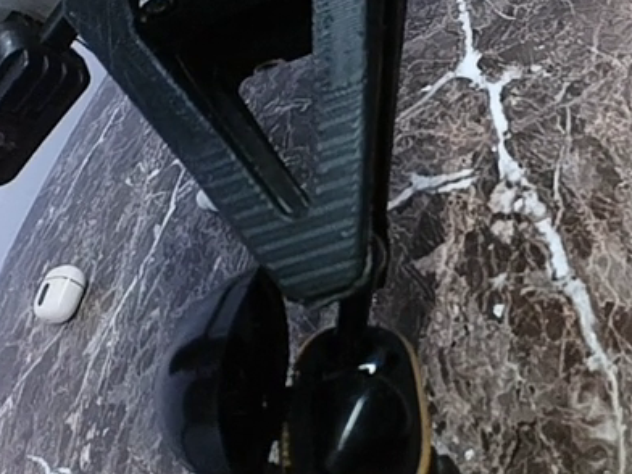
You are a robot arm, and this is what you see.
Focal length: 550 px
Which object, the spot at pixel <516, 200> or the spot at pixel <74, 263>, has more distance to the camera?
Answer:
I think the spot at pixel <74, 263>.
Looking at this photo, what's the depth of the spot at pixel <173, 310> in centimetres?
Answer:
29.8 centimeters or so.
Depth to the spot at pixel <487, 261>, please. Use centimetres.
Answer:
Maybe 18.5 centimeters.
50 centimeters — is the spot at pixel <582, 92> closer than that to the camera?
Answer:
yes
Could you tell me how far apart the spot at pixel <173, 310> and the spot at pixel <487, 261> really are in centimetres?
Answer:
Estimated: 18.1 centimeters.
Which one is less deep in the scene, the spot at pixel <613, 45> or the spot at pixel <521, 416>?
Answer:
The spot at pixel <521, 416>.
